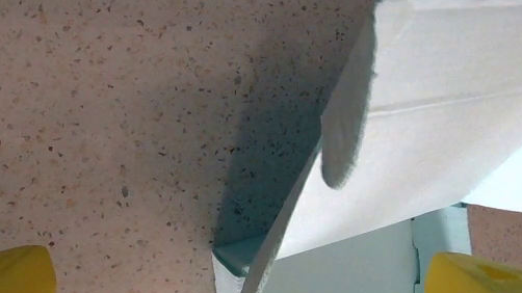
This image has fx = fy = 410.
From the wrist cam's point of view, where is the paper box at x=444, y=115 relative to the gripper's aim, horizontally and vertically? Give it in inches. Answer: 2.9 inches to the right, 0.4 inches up
If I'm looking through this camera, how far away is the paper box at x=444, y=115? Give it in inches. Answer: 5.6 inches
